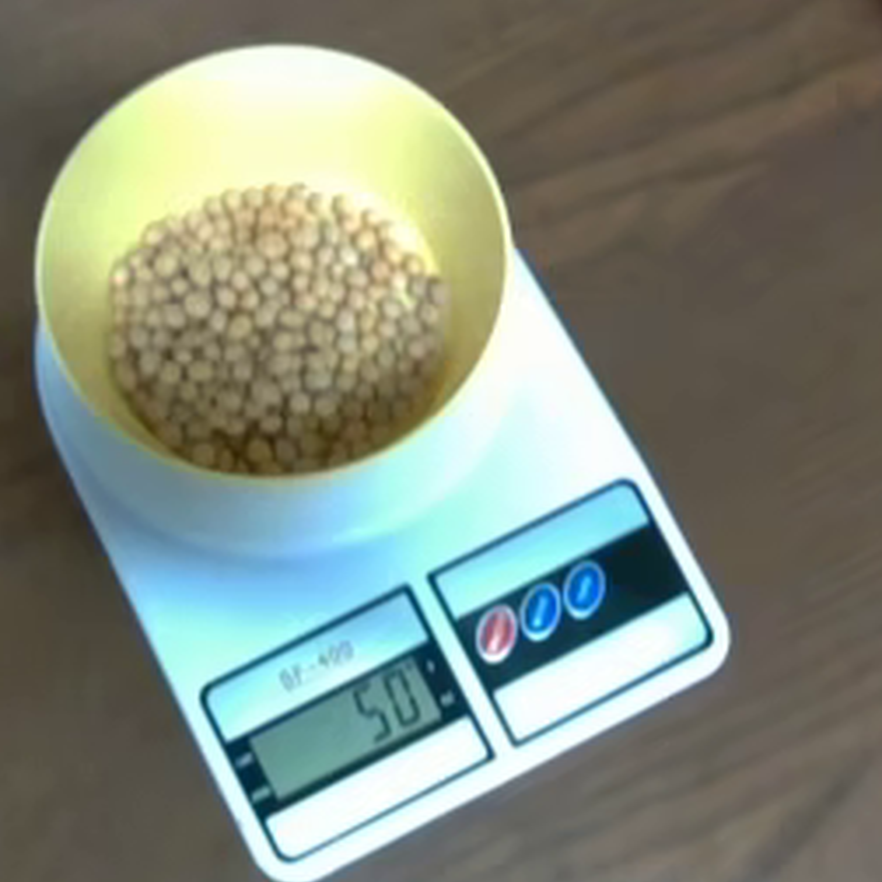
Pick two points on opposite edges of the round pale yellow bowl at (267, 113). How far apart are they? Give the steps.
Physical size ~ 13.1 cm
Edges: (273, 47), (273, 551)
Apparent size = 551 - 47 = 504 px
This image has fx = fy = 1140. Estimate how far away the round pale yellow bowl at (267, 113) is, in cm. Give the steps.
Depth = focal length * physical size / apparent size = 1140 * 13.1 / 504 = 29.6 cm
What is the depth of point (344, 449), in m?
0.311
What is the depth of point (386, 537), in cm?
32.8
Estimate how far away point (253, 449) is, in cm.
30.8
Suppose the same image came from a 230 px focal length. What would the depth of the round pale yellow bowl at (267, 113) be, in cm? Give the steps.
Depth = focal length * physical size / apparent size = 230 * 13.1 / 504 = 6.0 cm
